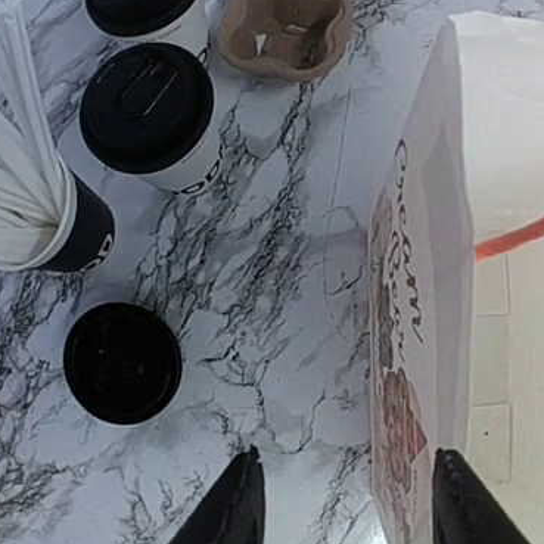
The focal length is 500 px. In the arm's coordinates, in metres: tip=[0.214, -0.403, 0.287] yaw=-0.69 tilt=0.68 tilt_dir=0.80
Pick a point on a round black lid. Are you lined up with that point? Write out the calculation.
Round black lid: pixel (123, 354)
Spot straight below the gripper: (327, 379)
Error right in the image ≈ -0.154 m
Error up in the image ≈ 0.015 m
Image right, in the arm's axes = (cos(yaw), sin(yaw)) = (cos(-0.69), sin(-0.69)) = (0.771, -0.637)
Image up, in the arm's axes = (-sin(yaw), cos(yaw)) = (0.637, 0.771)
Move = error right · image right + error up · image up = -0.154 · (0.771, -0.637) + 0.015 · (0.637, 0.771) = (-0.109, 0.110) m
Goal = tip + move = (0.214, -0.403) + (-0.109, 0.110) = (0.105, -0.293) m
Length of the move = √((-0.109)² + 0.110²) = 0.155 m
Lined up (within 0.02 m)? 0.155 ≥ 0.02, so no
